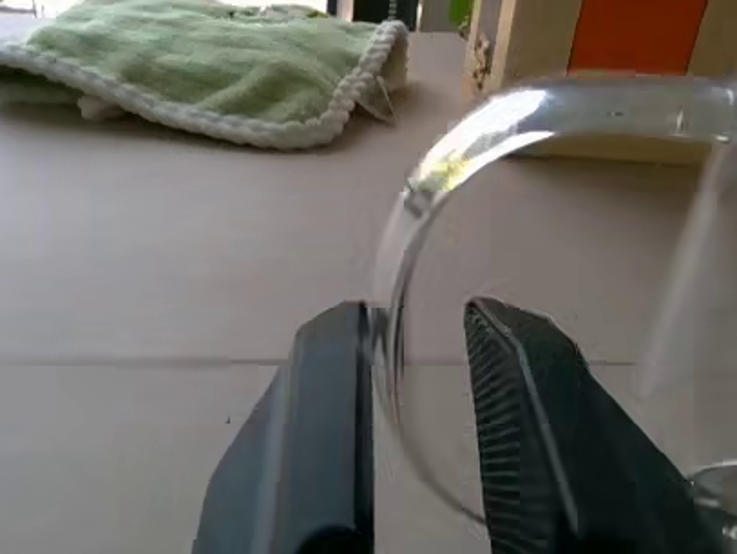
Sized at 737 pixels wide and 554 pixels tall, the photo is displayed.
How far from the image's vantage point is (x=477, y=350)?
9.2 centimetres

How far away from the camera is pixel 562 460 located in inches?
2.54

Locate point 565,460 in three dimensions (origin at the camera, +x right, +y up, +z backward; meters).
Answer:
(0.018, -0.017, -0.064)

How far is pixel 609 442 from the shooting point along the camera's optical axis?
0.219ft

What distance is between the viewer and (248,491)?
6.3cm

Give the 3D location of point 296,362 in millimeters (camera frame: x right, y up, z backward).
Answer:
(-8, -10, -78)

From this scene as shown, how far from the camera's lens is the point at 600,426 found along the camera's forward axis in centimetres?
6.8

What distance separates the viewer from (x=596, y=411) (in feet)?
0.230

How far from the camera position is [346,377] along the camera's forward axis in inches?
2.97

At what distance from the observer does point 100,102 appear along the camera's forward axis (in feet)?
0.995

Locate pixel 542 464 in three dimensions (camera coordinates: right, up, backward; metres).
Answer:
(0.016, -0.017, -0.065)

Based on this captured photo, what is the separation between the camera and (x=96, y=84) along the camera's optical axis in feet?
0.980

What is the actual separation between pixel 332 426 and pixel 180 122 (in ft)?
0.846
